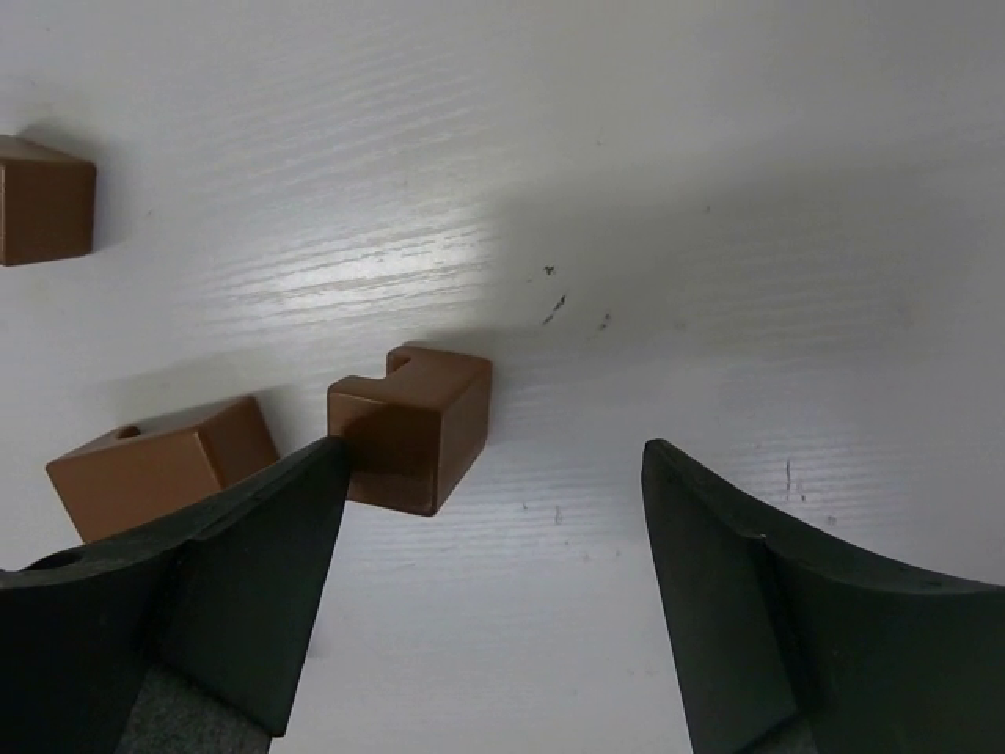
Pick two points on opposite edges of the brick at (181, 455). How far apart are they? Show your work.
Actual size ~ 6.5 cm
Edges: (62, 503), (265, 422)
Apparent size = sqrt((265 - 62)**2 + (503 - 422)**2) = 219 px
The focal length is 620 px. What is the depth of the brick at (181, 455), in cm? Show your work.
Depth = focal length * actual size / apparent size = 620 * 6.5 / 219 = 18.4 cm
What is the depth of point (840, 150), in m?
0.153
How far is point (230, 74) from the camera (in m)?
0.173
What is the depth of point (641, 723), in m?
0.215
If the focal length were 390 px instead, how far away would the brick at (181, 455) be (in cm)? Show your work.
Depth = focal length * actual size / apparent size = 390 * 6.5 / 219 = 11.6 cm
